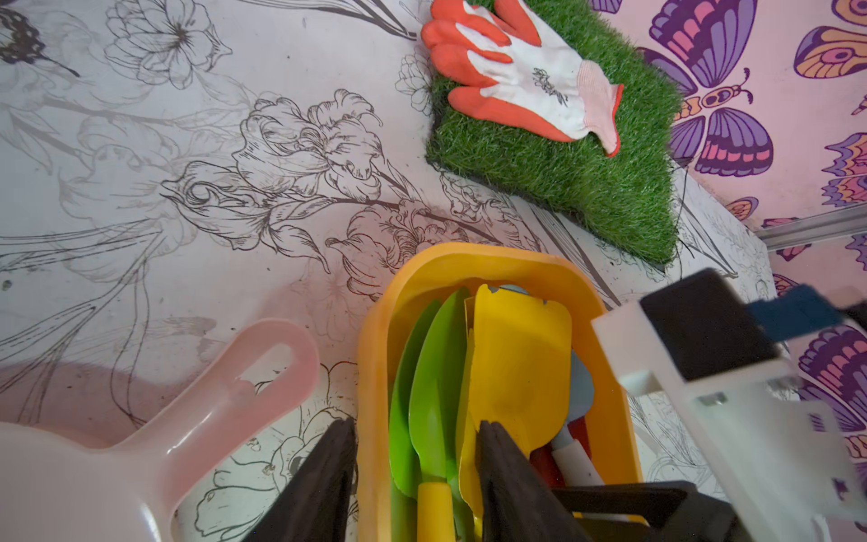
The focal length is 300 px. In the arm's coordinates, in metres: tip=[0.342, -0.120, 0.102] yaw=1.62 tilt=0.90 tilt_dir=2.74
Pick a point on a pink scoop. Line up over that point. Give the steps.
Pink scoop: at (197, 412)
Spot straight below the gripper: (344, 409)
Offset right in the image ≈ -0.065 m
Offset up in the image ≈ 0.004 m
Image right, in the arm's axes = (cos(yaw), sin(yaw)) = (cos(1.62), sin(1.62)) = (-0.049, 0.999)
Image up, in the arm's axes = (-sin(yaw), cos(yaw)) = (-0.999, -0.049)
Move = offset right · image right + offset up · image up = -0.065 · (-0.049, 0.999) + 0.004 · (-0.999, -0.049) = (-0.001, -0.065) m
Goal = tip + move = (0.342, -0.120) + (-0.001, -0.065) = (0.341, -0.185) m
Length of the move = √((-0.001)² + (-0.065)²) = 0.065 m
Lined up before the move (within 0.02 m)? 0.065 ≥ 0.02, so no
